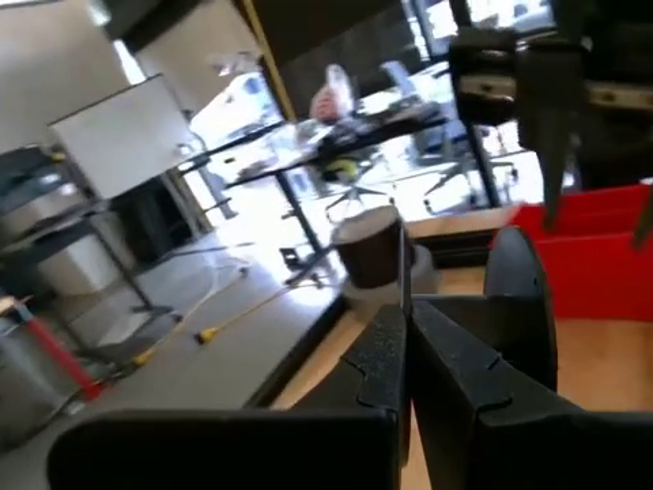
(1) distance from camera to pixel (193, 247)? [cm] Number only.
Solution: 425.6
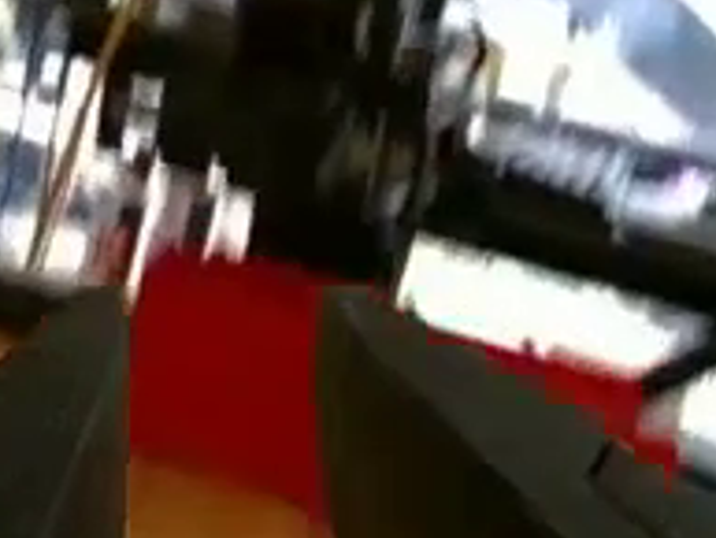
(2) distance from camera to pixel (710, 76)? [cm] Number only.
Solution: 284.5
